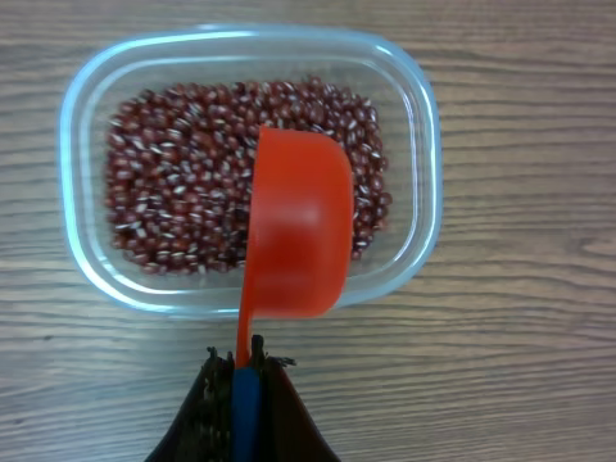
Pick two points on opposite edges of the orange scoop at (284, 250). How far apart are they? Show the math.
Actual span ≈ 2.7 cm
Edges: (248, 247), (349, 257)
Apparent span = √((349 − 248)² + (257 − 247)²) = 101 px
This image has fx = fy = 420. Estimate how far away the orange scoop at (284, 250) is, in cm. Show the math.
Distance = focal length × actual span / apparent span = 420 × 2.7 / 101 = 11.2 cm
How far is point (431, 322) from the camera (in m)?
0.259
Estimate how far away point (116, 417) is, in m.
0.242
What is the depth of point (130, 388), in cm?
24.2
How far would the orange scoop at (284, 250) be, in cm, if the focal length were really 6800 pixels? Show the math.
Distance = focal length × actual span / apparent span = 6800 × 2.7 / 101 = 181.8 cm
